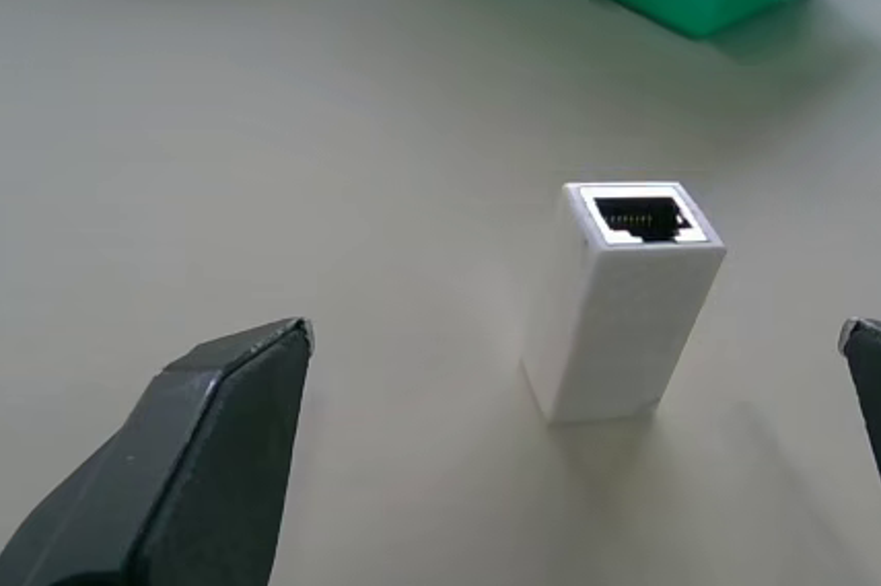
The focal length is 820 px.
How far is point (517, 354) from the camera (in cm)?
14.0
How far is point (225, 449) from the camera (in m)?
0.074
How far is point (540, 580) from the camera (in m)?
0.108
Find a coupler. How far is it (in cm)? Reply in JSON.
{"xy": [622, 299], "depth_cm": 11.5}
